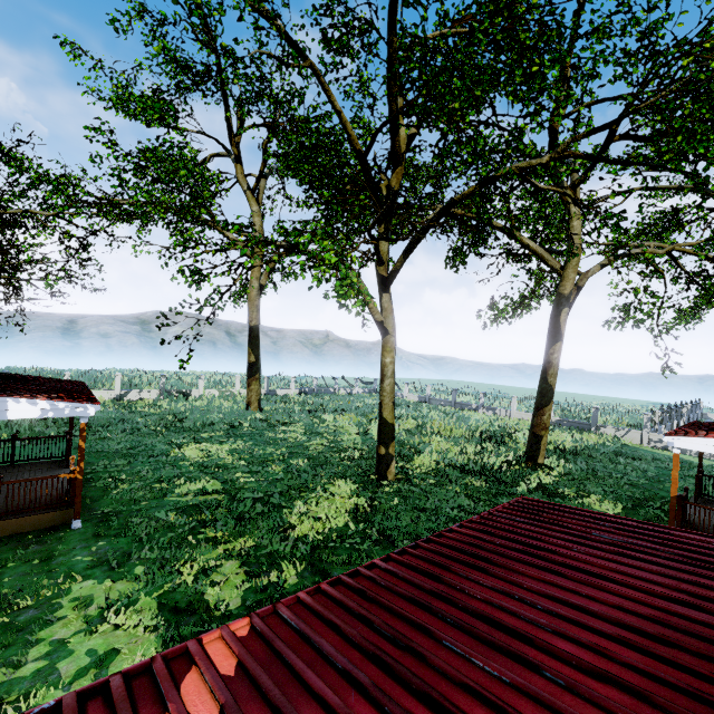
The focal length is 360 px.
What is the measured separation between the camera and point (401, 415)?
27.7m

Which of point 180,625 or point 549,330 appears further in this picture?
point 549,330

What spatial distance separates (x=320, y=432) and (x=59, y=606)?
16.3m

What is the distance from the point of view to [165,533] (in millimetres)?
9148

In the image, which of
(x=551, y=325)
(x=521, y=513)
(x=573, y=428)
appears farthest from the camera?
(x=573, y=428)

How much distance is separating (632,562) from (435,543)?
1512mm

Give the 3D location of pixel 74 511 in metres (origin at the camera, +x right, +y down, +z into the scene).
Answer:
(-7.25, 3.96, 9.15)

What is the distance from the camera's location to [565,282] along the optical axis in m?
17.0

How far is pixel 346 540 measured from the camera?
9.30 meters

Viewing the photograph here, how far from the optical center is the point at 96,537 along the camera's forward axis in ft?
28.8

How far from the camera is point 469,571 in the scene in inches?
108

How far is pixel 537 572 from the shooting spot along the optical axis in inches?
107

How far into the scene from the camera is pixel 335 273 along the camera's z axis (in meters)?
10.9

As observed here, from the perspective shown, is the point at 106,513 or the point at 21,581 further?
the point at 106,513

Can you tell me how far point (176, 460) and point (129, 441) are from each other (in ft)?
13.9

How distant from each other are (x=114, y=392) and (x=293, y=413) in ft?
48.6

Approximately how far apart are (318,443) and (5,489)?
484 inches

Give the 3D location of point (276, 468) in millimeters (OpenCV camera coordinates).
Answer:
(-3338, 4581, 14734)

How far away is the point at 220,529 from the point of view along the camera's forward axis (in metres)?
9.36

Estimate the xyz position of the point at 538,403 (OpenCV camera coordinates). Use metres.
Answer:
(8.86, 2.26, 17.45)

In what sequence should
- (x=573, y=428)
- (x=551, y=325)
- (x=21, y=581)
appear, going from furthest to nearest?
1. (x=573, y=428)
2. (x=551, y=325)
3. (x=21, y=581)

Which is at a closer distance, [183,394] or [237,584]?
[237,584]

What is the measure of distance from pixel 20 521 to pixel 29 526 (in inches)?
9.0
